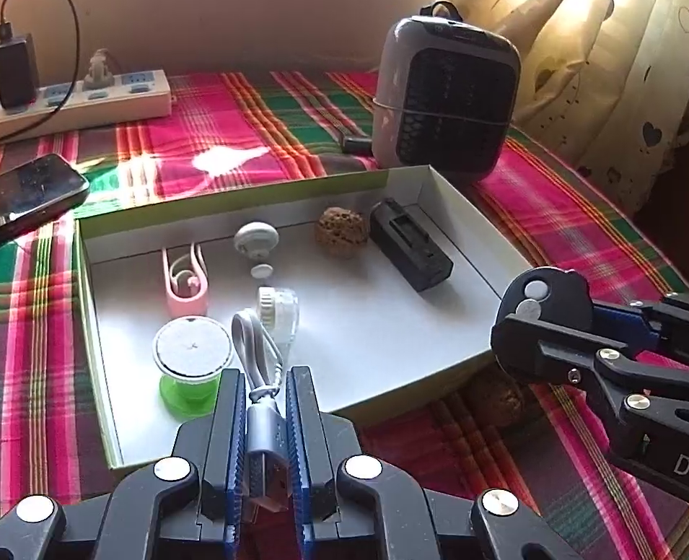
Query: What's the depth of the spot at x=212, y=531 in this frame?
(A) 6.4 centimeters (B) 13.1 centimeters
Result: (A)
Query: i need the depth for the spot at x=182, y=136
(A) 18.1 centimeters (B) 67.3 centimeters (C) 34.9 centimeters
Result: (C)
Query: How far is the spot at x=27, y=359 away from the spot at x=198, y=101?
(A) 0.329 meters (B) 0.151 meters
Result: (A)
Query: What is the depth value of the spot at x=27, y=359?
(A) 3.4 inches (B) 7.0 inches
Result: (B)
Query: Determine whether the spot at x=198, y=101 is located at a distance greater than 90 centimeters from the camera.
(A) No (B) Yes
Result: (A)
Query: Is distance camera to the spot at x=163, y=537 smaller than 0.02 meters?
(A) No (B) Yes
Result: (A)
